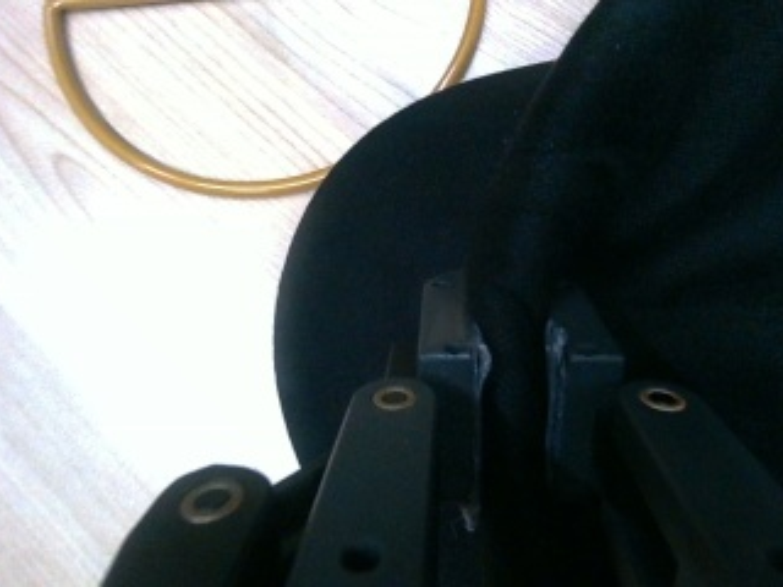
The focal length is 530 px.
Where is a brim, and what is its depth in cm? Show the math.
Position in the image: (382, 238)
Edge pixels: (289, 427), (460, 85)
Size in the image = sqrt((460 - 289)**2 + (427 - 85)**2) = 382 px
Physical size ~ 11.6 cm
Depth = focal length * physical size / size in the image = 530 * 11.6 / 382 = 16.1 cm
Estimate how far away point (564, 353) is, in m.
0.081
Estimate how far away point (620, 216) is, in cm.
13.0
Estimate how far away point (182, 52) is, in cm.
19.2
